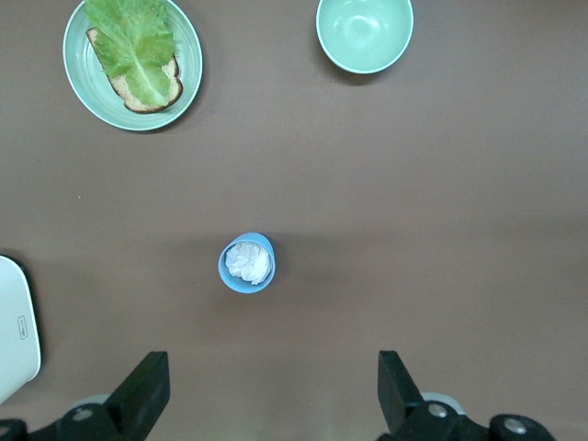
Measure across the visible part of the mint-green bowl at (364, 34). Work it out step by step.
True span ≈ 13.0 cm
Edge pixels: (318, 36), (410, 36)
Apparent span = 410 − 318 = 92 px
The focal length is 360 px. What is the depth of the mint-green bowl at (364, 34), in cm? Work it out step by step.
Distance from the camera = focal length × true span ÷ apparent span = 360 × 13.0 ÷ 92 = 50.9 cm
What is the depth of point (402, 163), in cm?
57.8
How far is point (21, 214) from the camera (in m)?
0.579
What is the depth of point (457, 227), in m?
0.601
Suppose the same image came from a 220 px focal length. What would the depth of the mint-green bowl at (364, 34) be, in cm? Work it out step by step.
Distance from the camera = focal length × true span ÷ apparent span = 220 × 13.0 ÷ 92 = 31.1 cm
